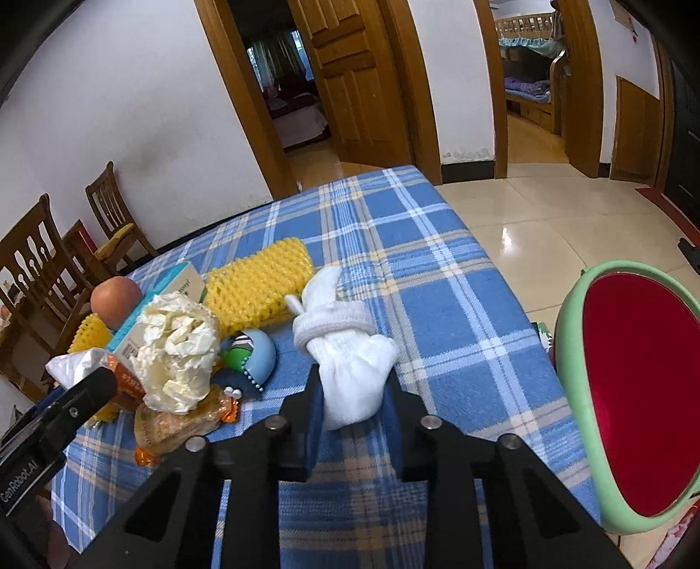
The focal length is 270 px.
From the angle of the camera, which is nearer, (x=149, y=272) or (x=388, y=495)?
(x=388, y=495)

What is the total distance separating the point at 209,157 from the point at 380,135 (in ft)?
3.60

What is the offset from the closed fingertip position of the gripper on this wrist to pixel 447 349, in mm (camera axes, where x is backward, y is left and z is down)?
(-15, -53, -11)

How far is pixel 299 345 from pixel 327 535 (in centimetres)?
9.7

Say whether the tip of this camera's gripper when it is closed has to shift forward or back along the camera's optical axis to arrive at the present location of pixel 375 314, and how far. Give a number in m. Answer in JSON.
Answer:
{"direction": "forward", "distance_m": 0.045}

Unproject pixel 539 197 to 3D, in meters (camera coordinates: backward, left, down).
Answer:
(-1.141, -1.051, -0.596)

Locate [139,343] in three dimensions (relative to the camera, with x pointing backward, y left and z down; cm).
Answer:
(-12.2, 12.5, 2.3)

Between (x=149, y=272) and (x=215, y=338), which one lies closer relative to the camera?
(x=215, y=338)

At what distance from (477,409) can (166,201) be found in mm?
1917

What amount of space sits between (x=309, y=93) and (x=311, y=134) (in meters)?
0.81

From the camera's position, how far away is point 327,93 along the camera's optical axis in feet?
5.13

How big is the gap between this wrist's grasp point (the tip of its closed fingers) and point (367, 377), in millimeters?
21

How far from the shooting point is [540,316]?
73.5 centimetres

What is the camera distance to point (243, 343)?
0.528 ft

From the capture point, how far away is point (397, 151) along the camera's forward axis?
1532 mm

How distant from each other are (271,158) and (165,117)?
2.405 ft

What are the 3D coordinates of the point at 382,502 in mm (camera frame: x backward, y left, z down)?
(-100, -15, 92)

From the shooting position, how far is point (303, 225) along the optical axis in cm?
27.6

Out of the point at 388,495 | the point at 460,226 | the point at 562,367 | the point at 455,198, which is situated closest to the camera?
the point at 388,495

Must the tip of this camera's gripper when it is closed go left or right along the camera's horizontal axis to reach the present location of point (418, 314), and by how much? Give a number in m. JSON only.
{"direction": "right", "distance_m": 0.041}

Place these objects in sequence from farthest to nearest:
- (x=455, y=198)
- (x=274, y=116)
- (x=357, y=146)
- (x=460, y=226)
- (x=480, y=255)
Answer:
(x=274, y=116) > (x=357, y=146) > (x=455, y=198) > (x=460, y=226) > (x=480, y=255)

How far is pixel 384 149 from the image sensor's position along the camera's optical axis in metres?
1.61

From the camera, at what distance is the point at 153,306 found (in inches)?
4.79

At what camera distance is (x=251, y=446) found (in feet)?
0.22

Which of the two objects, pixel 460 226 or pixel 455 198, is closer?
pixel 460 226

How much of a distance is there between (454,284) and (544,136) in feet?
10.12

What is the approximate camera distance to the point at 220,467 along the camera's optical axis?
2.50 inches
